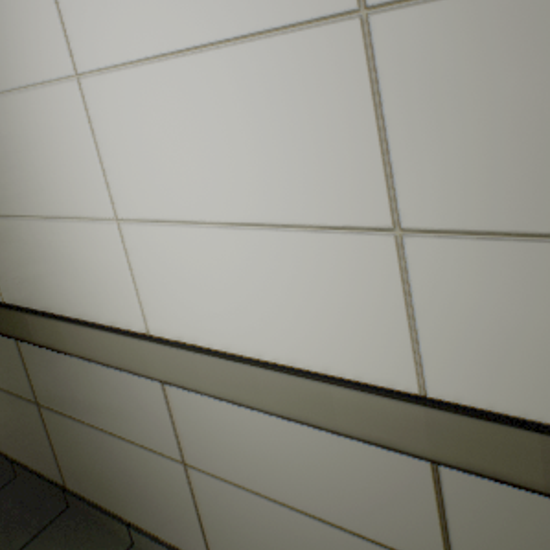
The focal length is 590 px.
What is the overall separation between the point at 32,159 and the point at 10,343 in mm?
1135

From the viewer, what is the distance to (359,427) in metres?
1.68

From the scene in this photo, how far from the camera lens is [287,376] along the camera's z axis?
175 cm

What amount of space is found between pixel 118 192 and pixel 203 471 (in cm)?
110

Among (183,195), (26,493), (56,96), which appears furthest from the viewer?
(26,493)

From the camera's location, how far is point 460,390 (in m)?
1.51

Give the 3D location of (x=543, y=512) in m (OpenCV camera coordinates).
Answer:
(0.60, 0.53, 1.54)

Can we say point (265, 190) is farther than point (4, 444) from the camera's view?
No

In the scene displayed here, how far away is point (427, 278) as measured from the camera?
1.42 metres

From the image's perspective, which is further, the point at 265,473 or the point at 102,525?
the point at 102,525

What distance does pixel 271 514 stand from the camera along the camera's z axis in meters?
2.17

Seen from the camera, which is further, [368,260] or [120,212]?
[120,212]

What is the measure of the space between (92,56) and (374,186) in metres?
0.96

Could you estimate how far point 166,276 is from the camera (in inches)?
76.4

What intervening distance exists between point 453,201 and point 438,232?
8cm

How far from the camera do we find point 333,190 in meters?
1.44

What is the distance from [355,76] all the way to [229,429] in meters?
1.31

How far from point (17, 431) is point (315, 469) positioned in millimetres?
2007

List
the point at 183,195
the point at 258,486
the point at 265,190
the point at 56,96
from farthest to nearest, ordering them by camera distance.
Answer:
1. the point at 258,486
2. the point at 56,96
3. the point at 183,195
4. the point at 265,190

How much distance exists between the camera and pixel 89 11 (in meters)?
1.61

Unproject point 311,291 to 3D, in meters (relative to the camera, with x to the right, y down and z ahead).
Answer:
(0.09, 0.03, 1.63)

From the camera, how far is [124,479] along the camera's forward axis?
271 cm

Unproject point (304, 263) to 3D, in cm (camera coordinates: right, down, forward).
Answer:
(7, -4, 160)
